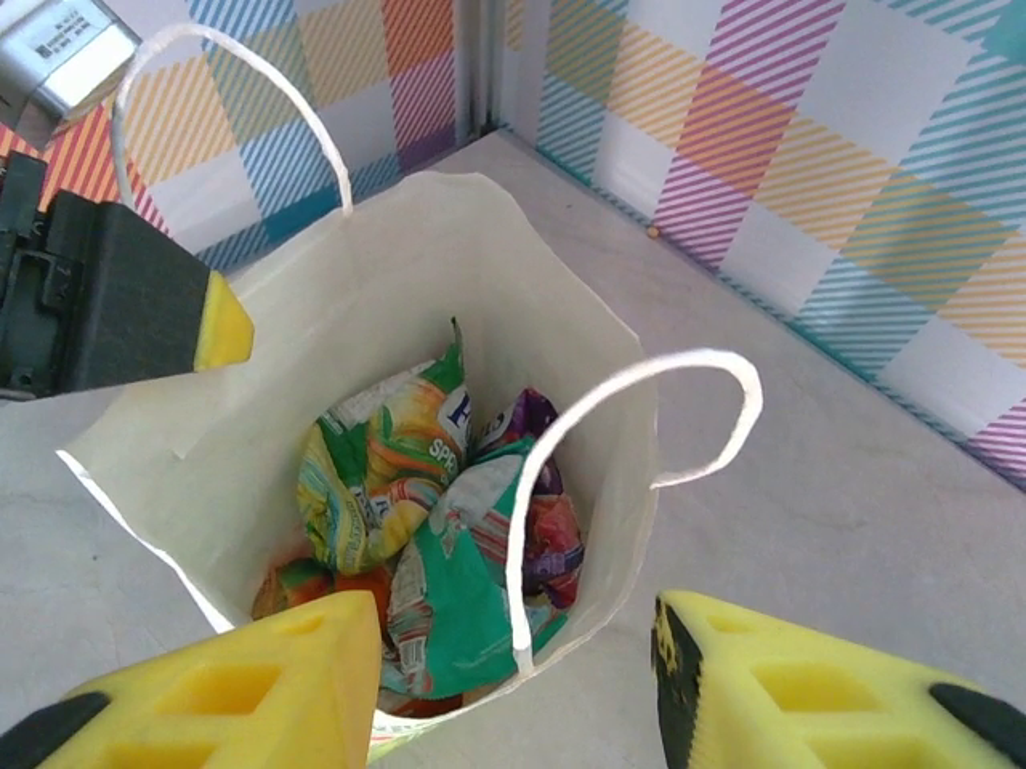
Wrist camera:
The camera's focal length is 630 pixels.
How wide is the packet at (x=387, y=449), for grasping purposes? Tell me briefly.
About 75 mm.
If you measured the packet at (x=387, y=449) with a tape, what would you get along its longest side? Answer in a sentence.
My estimate is 113 mm.
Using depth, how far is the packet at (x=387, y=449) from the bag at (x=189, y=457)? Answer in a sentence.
It's about 110 mm.
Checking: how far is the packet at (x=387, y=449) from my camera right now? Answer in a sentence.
The camera is 344 mm from the packet at (x=387, y=449).
